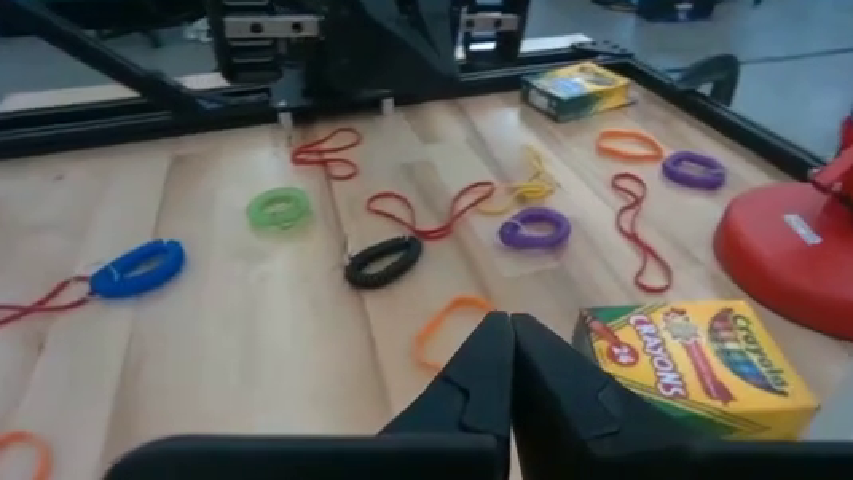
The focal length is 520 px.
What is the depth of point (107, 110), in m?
0.521
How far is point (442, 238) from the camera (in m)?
0.383
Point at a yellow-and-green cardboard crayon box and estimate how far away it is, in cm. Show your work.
Position in the image: (579, 90)
Opposite edges: (528, 103), (625, 79)
Span in pixels = sqrt((625 - 528)^2 + (103 - 79)^2) = 100 px
Physical span: about 11.1 cm
Distance = focal length * physical span / span in pixels = 520 * 11.1 / 100 = 57.7 cm
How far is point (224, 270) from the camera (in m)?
0.354
